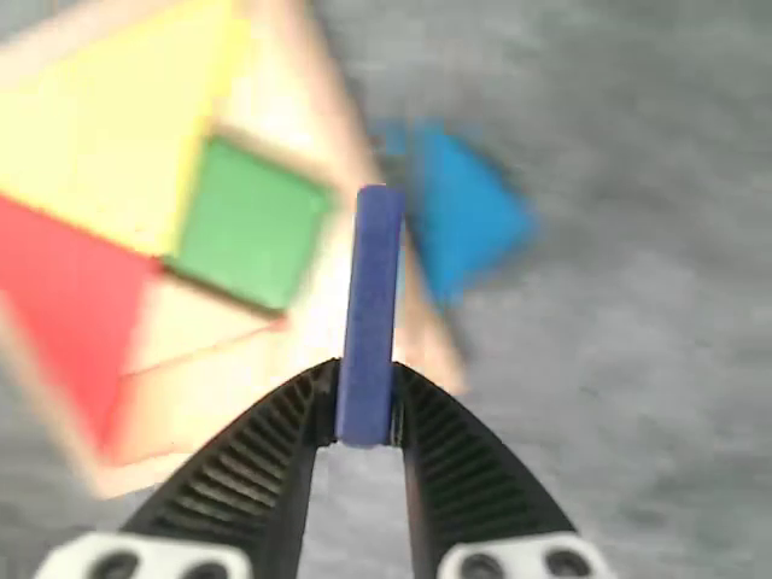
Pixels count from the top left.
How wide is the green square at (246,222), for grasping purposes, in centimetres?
about 3.5 centimetres
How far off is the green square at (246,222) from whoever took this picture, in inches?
about 5.6 inches
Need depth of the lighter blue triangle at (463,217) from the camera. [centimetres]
about 14.2 centimetres
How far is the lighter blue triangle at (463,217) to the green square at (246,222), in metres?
about 0.057 metres
